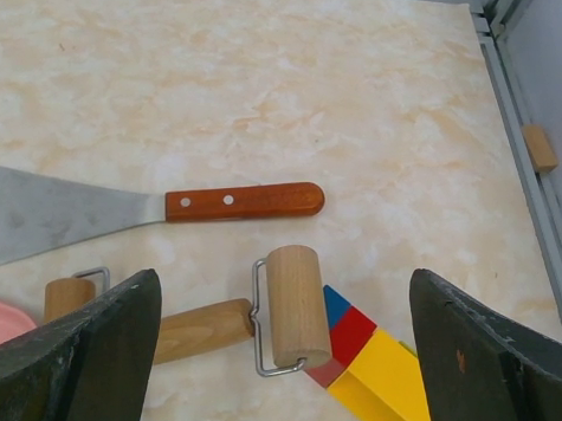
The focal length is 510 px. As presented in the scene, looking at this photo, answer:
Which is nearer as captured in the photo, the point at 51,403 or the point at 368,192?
the point at 51,403

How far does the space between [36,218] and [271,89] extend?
0.22 metres

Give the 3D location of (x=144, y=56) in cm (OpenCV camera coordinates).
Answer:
(-11.8, -13.5, 45.0)

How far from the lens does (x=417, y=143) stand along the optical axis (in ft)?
1.44

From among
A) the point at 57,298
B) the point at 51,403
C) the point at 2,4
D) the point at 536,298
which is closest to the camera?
the point at 51,403

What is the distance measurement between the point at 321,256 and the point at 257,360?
0.301ft

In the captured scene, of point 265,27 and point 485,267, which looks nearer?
point 485,267

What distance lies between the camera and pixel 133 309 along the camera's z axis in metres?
0.12

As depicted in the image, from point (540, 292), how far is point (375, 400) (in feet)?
0.55

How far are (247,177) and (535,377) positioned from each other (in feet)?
1.11

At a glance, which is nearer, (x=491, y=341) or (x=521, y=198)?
(x=491, y=341)

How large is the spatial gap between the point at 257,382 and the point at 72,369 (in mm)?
253

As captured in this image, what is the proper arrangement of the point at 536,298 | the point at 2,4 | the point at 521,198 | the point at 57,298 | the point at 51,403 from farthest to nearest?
the point at 2,4, the point at 521,198, the point at 536,298, the point at 57,298, the point at 51,403

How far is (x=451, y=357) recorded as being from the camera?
0.11 metres

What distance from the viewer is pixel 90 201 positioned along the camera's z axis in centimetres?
37.6

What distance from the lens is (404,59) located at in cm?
48.8

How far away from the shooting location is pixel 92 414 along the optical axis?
0.322 ft

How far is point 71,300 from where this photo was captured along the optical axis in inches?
12.32

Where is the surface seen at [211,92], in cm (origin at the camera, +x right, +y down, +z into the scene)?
(-5.9, -10.0, 43.9)

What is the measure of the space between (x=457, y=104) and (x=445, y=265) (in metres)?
0.17

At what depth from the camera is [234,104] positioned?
437 mm

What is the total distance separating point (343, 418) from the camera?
326 millimetres

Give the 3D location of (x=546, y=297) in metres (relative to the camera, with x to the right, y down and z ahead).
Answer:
(0.204, 0.067, 0.384)
